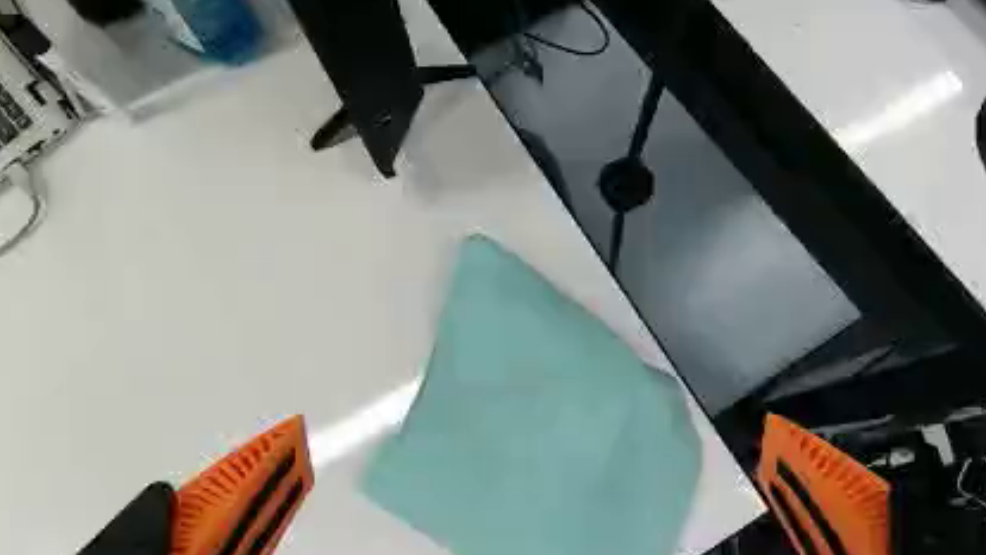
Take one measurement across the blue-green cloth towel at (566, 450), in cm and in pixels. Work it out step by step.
Real span ≈ 20.3 cm
Opposite edges: (421, 389), (689, 502)
Span in pixels = √((689 - 421)² + (502 - 389)²) = 291 px
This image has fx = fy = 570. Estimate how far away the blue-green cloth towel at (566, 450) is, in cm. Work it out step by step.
Distance from the camera = focal length · real span / span in pixels = 570 · 20.3 / 291 = 39.8 cm
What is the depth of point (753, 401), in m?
1.109
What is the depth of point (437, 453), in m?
0.397
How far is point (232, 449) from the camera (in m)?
0.413
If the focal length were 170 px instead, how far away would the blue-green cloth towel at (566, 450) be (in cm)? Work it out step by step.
Distance from the camera = focal length · real span / span in pixels = 170 · 20.3 / 291 = 11.9 cm
